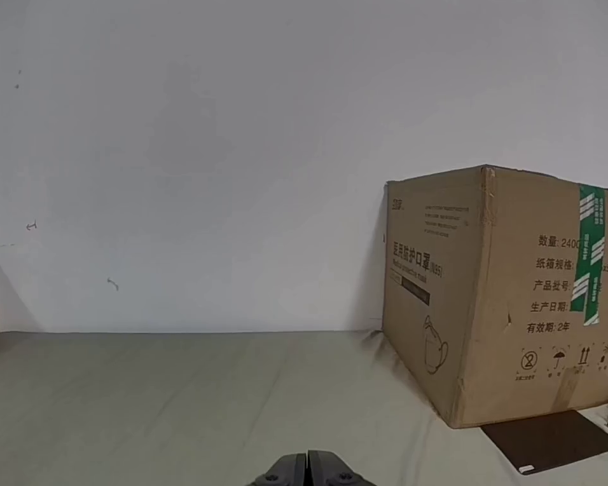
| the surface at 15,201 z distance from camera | 107.9 cm |
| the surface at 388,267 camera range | 113.8 cm |
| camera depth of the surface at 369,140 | 112.7 cm |
